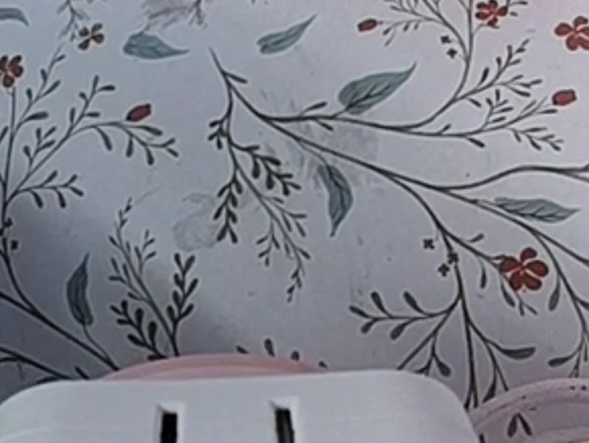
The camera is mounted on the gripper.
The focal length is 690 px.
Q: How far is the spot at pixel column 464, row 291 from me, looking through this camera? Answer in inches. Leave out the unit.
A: 8.9
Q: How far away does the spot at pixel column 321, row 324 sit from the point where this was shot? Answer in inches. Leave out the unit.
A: 9.2
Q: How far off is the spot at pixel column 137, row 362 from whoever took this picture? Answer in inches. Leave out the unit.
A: 9.5
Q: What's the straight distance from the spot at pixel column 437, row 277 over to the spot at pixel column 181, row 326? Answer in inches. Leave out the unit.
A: 3.6
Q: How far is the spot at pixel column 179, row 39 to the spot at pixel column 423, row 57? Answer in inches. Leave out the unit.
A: 4.1
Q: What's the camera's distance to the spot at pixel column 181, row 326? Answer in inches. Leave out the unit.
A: 9.6
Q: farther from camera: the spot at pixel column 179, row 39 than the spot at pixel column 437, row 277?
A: yes
